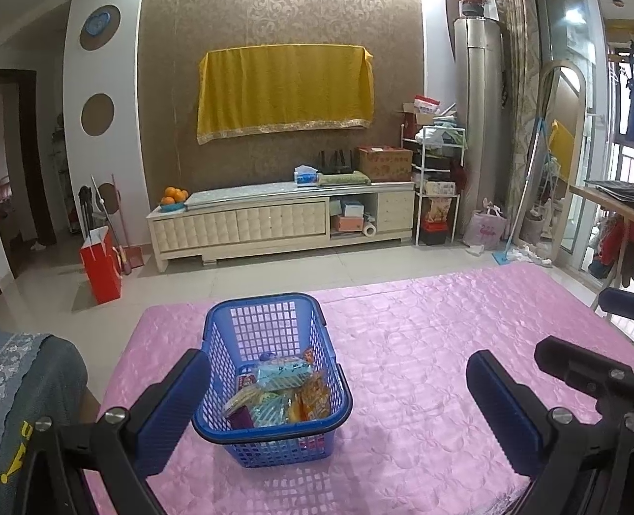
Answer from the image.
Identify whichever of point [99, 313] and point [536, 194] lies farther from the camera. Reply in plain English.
Checking point [99, 313] against point [536, 194], the farther from the camera turns out to be point [536, 194].

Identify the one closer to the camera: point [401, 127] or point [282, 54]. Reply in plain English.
Of the two, point [401, 127] and point [282, 54], the one nearest the camera is point [282, 54].

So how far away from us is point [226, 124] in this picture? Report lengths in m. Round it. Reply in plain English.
The camera sees point [226, 124] at a depth of 1.7 m.

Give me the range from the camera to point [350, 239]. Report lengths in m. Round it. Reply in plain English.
The range from the camera to point [350, 239] is 1.9 m.

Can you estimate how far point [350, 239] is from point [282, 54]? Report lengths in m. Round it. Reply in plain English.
Going straight from point [282, 54] to point [350, 239] covers 1.3 m.

